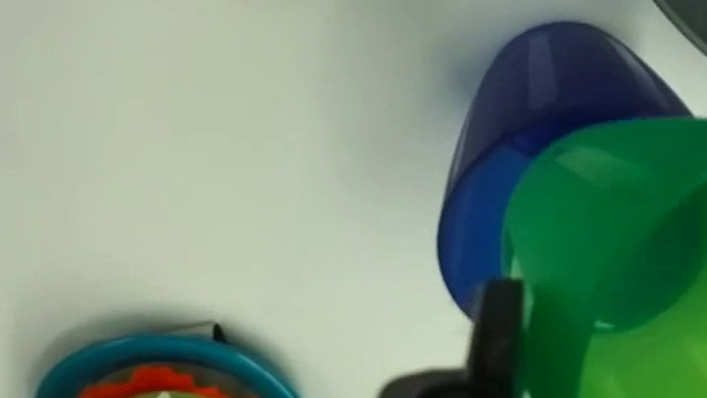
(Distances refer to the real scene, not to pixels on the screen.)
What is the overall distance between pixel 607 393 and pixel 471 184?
0.059m

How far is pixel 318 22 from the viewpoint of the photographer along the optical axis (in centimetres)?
30.3

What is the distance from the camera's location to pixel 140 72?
1.044 ft

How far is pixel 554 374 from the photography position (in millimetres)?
141

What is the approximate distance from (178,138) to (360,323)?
9.7cm

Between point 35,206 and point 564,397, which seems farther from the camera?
point 35,206

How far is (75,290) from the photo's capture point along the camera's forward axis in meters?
0.370

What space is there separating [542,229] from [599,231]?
0.020 m

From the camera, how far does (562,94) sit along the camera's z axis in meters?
0.231

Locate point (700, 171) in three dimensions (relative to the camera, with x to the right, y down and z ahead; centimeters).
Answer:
(5.3, -0.4, 14.3)

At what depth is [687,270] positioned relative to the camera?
204 millimetres

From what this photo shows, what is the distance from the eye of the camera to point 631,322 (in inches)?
8.24

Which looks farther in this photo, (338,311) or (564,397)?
(338,311)

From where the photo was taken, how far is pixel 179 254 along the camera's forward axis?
1.173 ft

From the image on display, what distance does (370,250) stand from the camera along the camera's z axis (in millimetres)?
351

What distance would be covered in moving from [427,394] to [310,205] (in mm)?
223

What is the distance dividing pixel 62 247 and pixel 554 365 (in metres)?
0.251

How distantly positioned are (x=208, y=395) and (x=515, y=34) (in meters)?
0.167

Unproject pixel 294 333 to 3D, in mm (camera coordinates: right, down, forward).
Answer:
(-21, 50, 375)

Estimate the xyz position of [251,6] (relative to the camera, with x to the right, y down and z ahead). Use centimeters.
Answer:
(-2.9, -5.7, 30.2)
